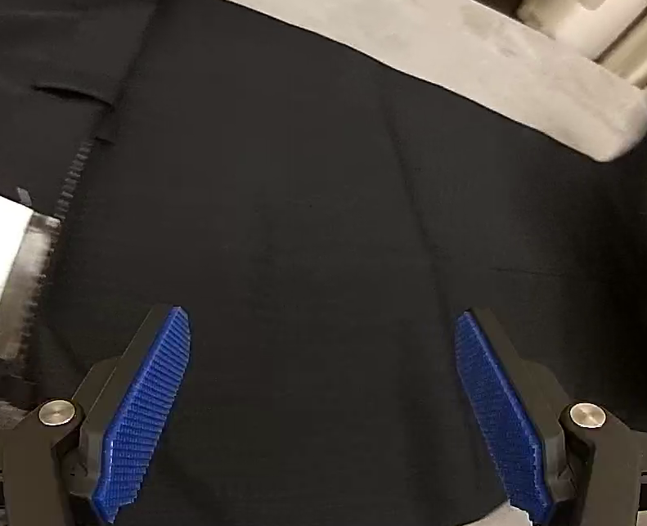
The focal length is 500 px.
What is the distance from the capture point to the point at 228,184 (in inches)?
8.92

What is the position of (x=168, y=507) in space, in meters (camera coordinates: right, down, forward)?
(-0.052, 0.087, 0.156)

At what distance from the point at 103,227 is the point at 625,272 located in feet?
1.159

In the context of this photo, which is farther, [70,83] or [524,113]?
[524,113]

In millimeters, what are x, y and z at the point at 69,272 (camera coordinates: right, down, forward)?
(-96, 7, 175)

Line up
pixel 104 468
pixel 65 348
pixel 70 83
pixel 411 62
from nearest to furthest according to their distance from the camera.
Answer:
pixel 104 468 < pixel 65 348 < pixel 70 83 < pixel 411 62

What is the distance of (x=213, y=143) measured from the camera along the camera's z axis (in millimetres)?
232

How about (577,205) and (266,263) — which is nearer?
(266,263)

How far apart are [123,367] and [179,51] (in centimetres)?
21.1

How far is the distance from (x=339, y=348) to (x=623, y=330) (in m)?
0.228

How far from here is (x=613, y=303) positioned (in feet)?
1.056

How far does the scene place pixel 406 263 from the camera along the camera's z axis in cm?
25.3

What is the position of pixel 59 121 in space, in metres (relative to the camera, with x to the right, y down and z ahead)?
(-0.117, -0.058, 0.194)

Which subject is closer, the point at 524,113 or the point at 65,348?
the point at 65,348

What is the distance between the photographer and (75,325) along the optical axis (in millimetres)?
168

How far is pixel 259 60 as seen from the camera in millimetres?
270

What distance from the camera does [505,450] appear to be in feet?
0.279

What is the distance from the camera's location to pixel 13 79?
19.0cm

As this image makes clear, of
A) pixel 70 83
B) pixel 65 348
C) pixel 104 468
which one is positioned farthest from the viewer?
pixel 70 83

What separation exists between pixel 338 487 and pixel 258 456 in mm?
36

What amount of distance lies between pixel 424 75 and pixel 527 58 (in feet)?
0.600

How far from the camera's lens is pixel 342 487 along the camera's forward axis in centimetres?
18.9

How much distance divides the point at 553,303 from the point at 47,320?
0.275 m
